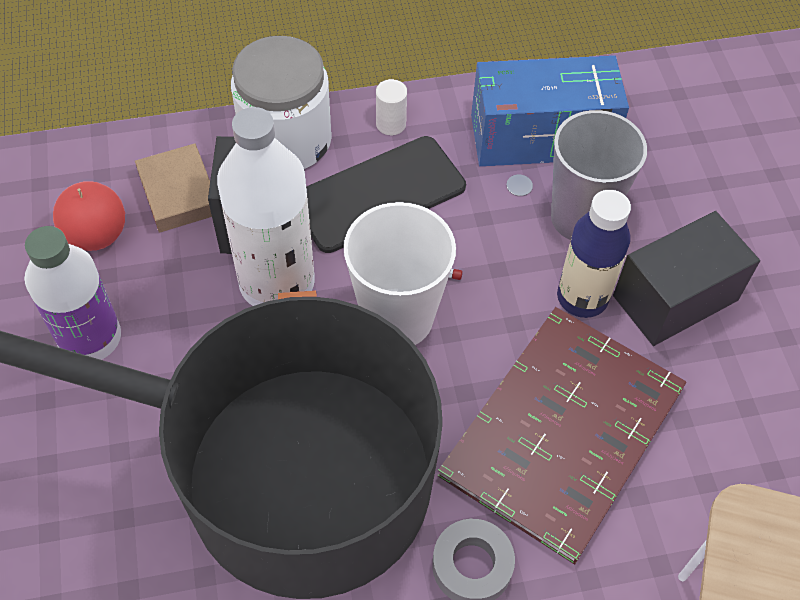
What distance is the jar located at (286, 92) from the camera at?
Roughly 36.6 in

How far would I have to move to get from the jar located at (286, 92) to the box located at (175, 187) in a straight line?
Roughly 5.5 in

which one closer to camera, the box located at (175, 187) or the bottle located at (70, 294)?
The bottle

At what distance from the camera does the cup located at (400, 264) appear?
Roughly 36.0 in

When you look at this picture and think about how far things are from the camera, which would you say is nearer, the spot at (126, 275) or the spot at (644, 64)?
The spot at (126, 275)

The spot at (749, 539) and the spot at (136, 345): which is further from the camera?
The spot at (136, 345)

